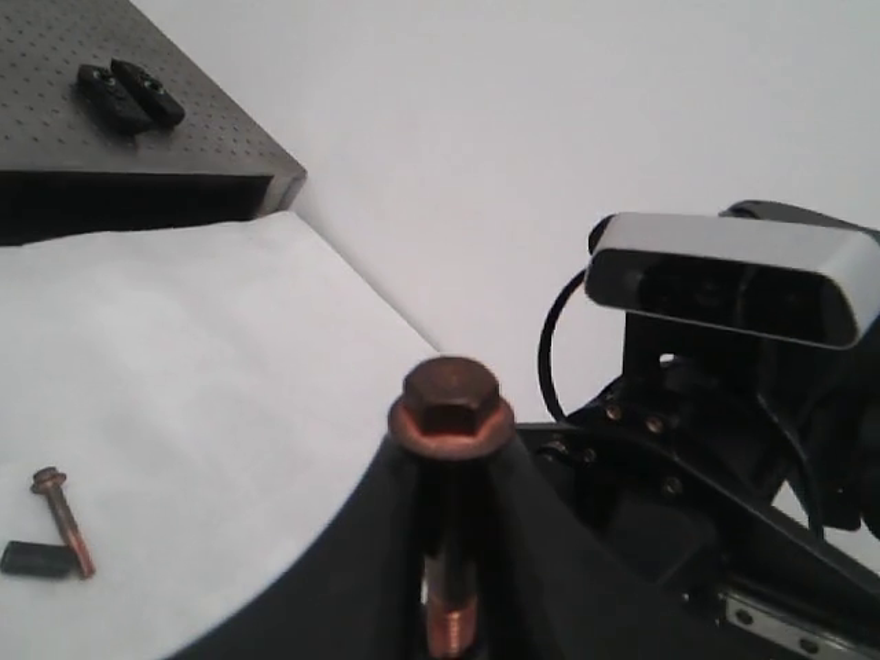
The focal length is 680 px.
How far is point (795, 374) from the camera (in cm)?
20.9
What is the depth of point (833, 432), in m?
0.221
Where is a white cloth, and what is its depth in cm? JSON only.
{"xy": [206, 374], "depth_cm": 59.7}
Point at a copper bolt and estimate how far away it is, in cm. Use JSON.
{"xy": [47, 480], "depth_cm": 43.0}
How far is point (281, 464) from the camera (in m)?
0.570
